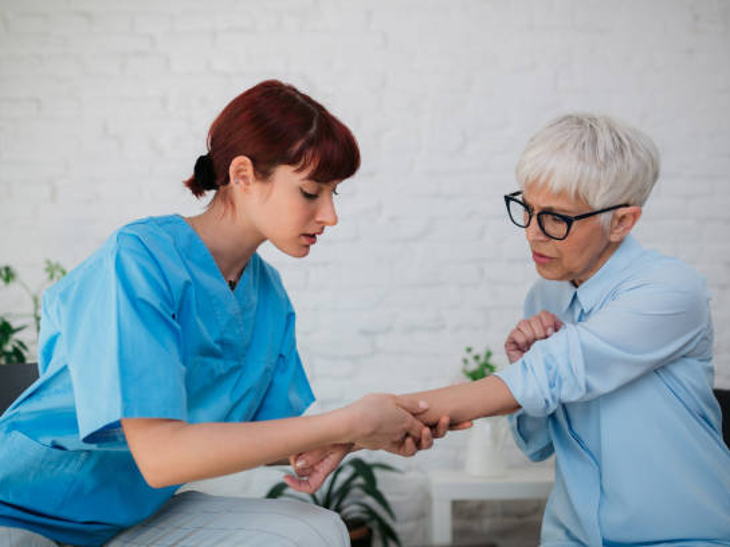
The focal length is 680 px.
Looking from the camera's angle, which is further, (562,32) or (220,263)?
(562,32)

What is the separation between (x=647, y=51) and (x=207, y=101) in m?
1.70

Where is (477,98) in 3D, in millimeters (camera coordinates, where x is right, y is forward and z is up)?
(430, 2590, 671)

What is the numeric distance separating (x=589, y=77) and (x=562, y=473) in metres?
1.75

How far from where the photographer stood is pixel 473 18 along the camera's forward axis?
260cm

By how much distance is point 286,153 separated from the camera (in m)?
1.31

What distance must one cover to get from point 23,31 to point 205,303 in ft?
6.36

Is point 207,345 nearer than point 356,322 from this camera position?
Yes

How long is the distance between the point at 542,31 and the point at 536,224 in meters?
1.50

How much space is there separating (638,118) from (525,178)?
1.46 m

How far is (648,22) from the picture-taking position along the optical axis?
8.49 ft

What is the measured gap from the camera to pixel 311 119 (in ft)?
4.37

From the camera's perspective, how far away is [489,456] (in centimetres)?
230

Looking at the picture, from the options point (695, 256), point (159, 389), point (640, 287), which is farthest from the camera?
point (695, 256)

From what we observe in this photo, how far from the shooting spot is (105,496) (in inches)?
48.3

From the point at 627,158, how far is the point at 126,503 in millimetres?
1144

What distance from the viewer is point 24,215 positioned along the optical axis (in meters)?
2.62

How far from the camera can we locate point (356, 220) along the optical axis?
8.49 feet

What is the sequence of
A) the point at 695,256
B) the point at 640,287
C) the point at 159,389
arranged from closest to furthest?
the point at 159,389, the point at 640,287, the point at 695,256

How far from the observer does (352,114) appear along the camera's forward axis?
2.59m

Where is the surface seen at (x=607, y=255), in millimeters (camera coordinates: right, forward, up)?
(512, 1424, 38)

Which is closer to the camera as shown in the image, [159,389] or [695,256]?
[159,389]

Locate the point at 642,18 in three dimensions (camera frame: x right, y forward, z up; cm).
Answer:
(106, 258, 98)
